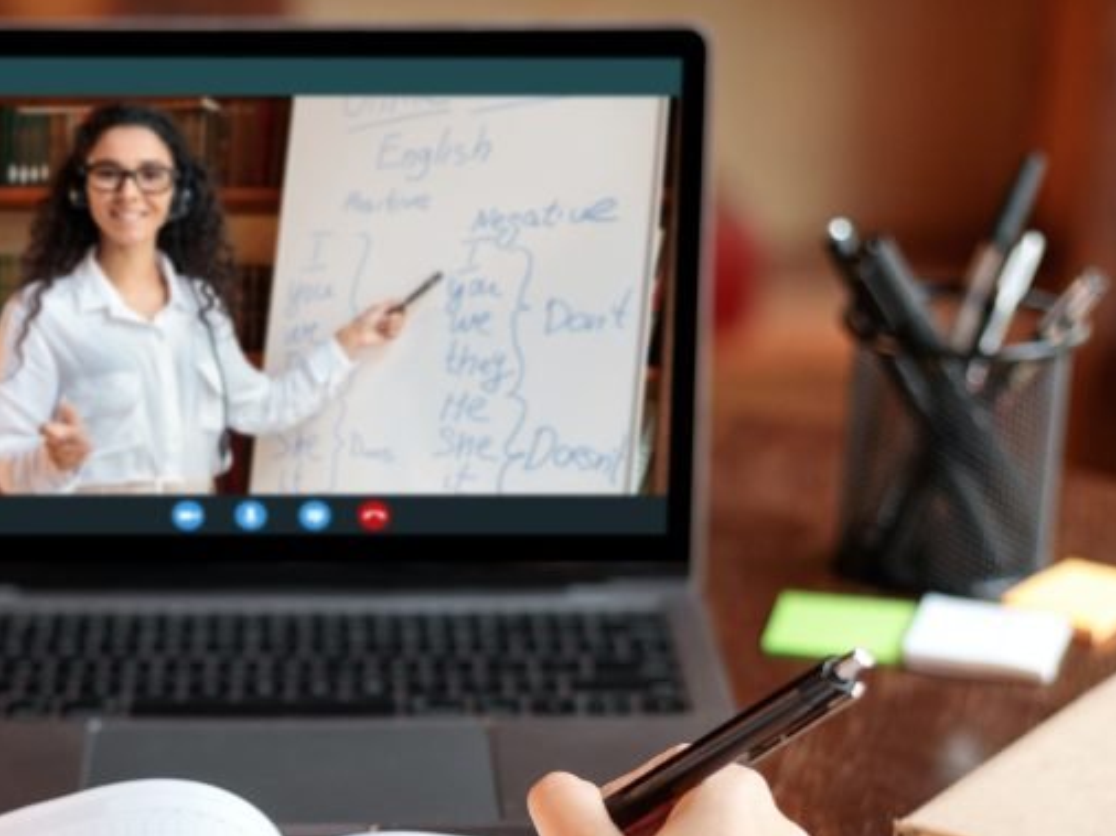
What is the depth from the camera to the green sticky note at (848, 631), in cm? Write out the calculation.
Edges: (765, 622), (906, 634)
Physical size parallel to the image plane ≈ 7.3 cm
Apparent size = sqrt((906 - 765)^2 + (634 - 622)^2) = 142 px
Focal length ≈ 2190 px
Depth = focal length * physical size / apparent size = 2190 * 7.3 / 142 = 112.6 cm
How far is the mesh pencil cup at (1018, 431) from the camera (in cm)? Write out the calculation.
Edges: (1037, 289), (1037, 573)
Physical size parallel to the image plane ≈ 14.8 cm
Apparent size = 573 - 289 = 284 px
Depth = focal length * physical size / apparent size = 2190 * 14.8 / 284 = 114.1 cm
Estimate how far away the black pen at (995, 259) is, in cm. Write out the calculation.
Edges: (1046, 158), (951, 346)
Physical size parallel to the image plane ≈ 11.2 cm
Apparent size = sqrt((1046 - 951)^2 + (346 - 158)^2) = 211 px
Depth = focal length * physical size / apparent size = 2190 * 11.2 / 211 = 116.2 cm
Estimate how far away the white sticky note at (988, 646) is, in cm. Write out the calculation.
Edges: (906, 630), (1067, 653)
Physical size parallel to the image plane ≈ 8.0 cm
Apparent size = sqrt((1067 - 906)^2 + (653 - 630)^2) = 163 px
Depth = focal length * physical size / apparent size = 2190 * 8.0 / 163 = 107.5 cm
